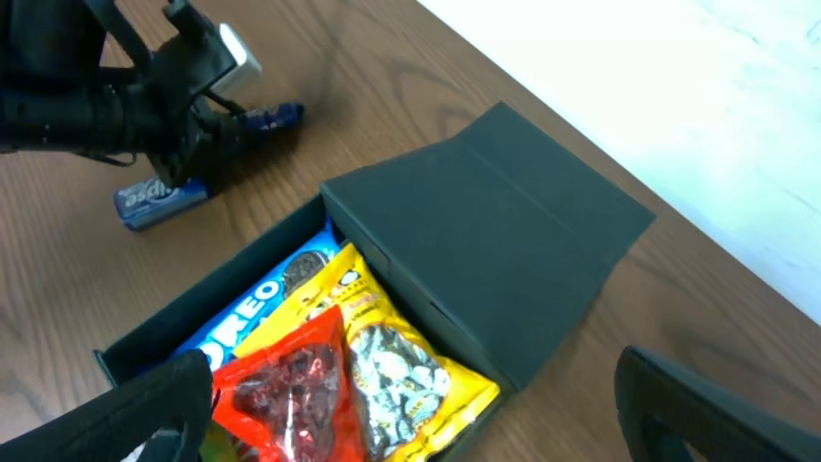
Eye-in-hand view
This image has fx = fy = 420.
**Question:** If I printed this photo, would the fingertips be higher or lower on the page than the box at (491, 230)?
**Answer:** Lower.

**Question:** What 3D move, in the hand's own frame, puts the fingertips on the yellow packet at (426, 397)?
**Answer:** Right by 1.2 cm / down by 14.3 cm / forward by 13.1 cm.

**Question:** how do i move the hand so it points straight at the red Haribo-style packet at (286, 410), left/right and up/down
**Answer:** Left by 7.2 cm / down by 13.1 cm.

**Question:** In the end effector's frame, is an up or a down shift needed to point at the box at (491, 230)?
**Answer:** Down.

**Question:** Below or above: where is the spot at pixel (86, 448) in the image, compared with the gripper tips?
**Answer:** Below.

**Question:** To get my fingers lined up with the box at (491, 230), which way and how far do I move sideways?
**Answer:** Right by 7.0 cm.

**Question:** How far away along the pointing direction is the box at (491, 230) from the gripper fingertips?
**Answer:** Roughly 24.6 cm.

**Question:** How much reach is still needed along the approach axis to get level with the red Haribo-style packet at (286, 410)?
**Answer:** Roughly 10.8 cm.

